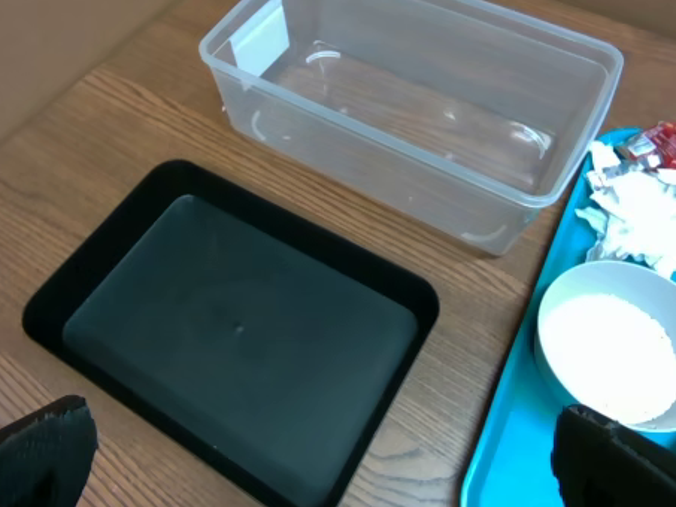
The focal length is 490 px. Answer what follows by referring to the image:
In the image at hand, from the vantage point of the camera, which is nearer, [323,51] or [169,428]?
[169,428]

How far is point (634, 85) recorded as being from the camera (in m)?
0.52

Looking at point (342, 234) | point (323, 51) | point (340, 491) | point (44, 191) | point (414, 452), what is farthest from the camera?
point (323, 51)

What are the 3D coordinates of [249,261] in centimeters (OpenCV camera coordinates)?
(-7.6, 0.7, 41.6)

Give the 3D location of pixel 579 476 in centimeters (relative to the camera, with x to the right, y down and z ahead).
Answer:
(4.3, 4.0, 8.8)

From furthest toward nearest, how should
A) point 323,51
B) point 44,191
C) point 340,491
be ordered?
1. point 323,51
2. point 44,191
3. point 340,491

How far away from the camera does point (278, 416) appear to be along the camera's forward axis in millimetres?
355

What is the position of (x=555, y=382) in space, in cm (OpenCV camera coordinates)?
(15.1, 9.0, 33.9)

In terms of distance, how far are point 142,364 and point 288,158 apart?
229mm

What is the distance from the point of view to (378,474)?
0.34 meters

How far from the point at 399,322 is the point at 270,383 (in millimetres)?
111

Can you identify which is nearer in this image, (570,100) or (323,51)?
(570,100)

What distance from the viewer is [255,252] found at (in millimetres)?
420

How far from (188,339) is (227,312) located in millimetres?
37

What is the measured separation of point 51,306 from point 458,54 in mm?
426

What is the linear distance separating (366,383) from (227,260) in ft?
0.52

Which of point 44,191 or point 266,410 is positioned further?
point 44,191

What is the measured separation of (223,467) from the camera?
1.107ft

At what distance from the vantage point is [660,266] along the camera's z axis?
1.278ft

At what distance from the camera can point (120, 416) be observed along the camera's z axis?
35.4 cm

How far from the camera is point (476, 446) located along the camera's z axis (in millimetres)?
335

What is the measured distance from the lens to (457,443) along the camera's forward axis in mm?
346

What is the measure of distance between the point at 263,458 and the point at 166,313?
14.1 centimetres
